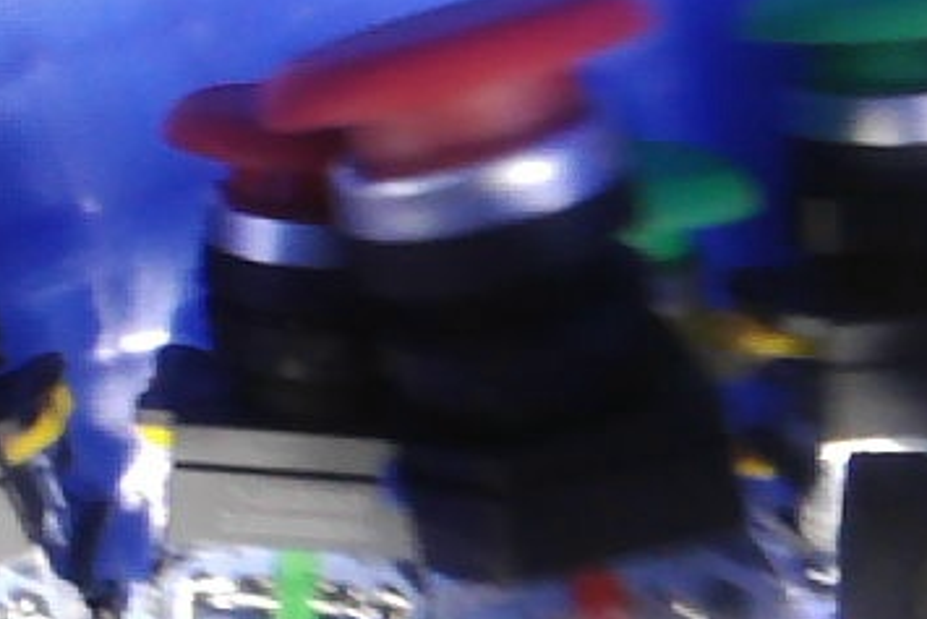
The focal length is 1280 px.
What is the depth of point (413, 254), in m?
0.12
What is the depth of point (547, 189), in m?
0.12
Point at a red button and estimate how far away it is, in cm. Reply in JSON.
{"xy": [455, 84], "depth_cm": 11.5}
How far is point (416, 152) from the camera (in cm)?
11.9
